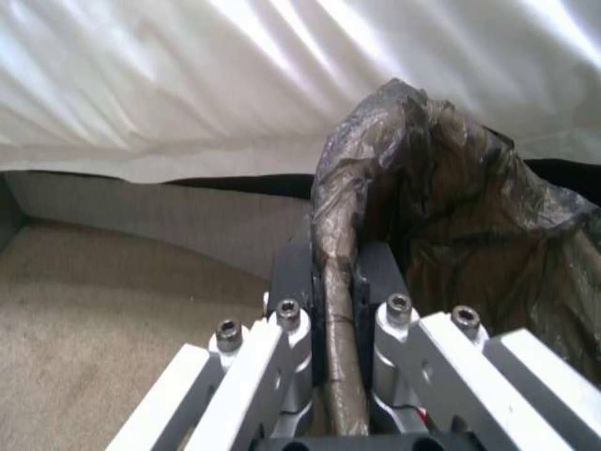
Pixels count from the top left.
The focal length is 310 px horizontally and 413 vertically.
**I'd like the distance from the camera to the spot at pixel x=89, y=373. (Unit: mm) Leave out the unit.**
490

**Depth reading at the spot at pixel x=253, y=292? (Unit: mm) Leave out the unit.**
609

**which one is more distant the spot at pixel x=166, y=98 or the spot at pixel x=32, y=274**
spot at pixel x=32, y=274

